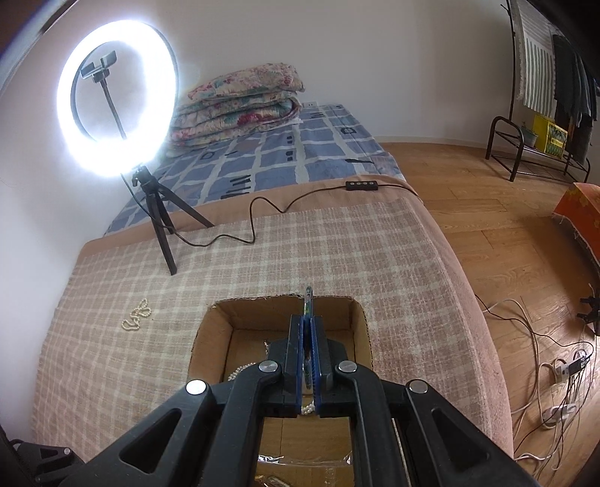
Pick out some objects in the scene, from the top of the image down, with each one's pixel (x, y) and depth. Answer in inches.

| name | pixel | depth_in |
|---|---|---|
| folded floral quilt | [263, 97] | 31.8 |
| black inline remote | [366, 185] | 18.0 |
| white pearl necklace | [142, 310] | 13.2 |
| cardboard box | [311, 450] | 6.9 |

